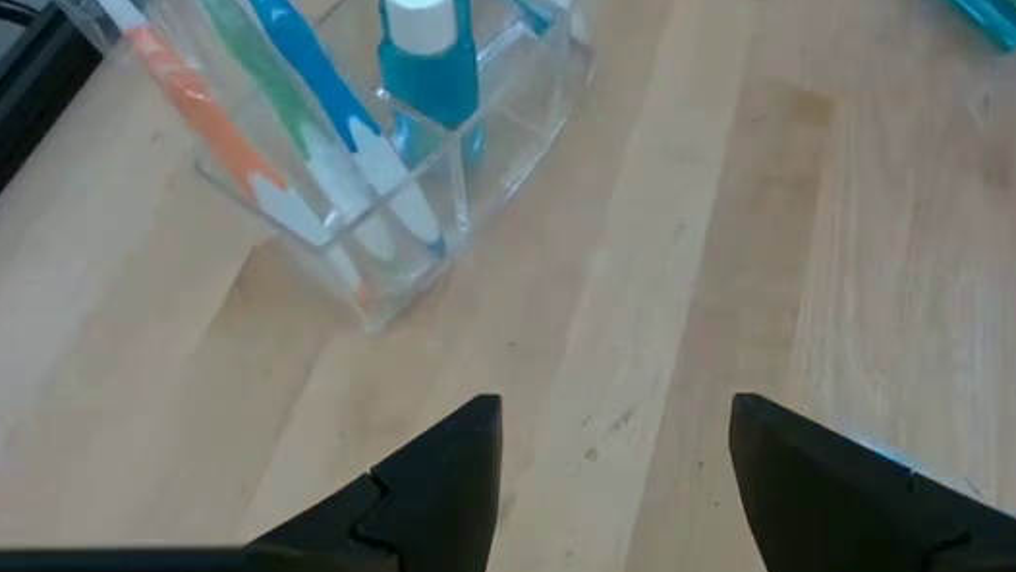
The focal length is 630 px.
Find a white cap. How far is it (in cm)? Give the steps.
Location: (420, 0)
Opposite edges: (386, 11), (452, 5)
Size in pixels = √((452 − 386)² + (11 − 5)²) = 66 px
True size ≈ 2.2 cm
Depth = focal length × true size ÷ size in pixels = 630 × 2.2 ÷ 66 = 21.0 cm
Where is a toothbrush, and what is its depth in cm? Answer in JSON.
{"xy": [286, 28], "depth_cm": 18.8}
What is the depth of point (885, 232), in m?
0.29
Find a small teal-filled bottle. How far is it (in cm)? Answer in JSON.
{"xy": [1011, 16], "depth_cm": 32.9}
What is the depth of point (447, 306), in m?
0.27
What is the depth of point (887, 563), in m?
0.06
